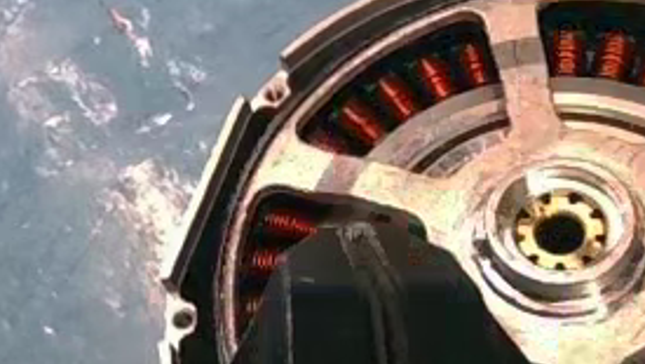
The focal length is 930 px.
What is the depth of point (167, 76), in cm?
18.2
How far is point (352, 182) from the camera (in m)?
0.123
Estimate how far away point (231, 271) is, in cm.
12.1
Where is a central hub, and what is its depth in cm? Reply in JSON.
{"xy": [564, 236], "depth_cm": 11.4}
